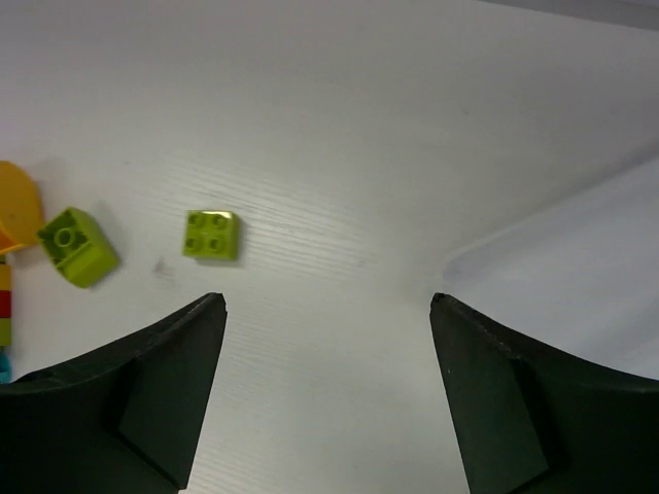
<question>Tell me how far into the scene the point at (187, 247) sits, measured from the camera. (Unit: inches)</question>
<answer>Maybe 10.4 in.</answer>
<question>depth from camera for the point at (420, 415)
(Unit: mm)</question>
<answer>I'd estimate 252 mm.</answer>
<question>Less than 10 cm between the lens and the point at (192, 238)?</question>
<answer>no</answer>
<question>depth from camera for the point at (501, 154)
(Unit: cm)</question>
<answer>Close to 27.6 cm.</answer>
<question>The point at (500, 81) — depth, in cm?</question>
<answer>It's 28.6 cm away.</answer>
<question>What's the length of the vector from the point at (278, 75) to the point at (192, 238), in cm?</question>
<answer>Somewhere around 13.8 cm.</answer>
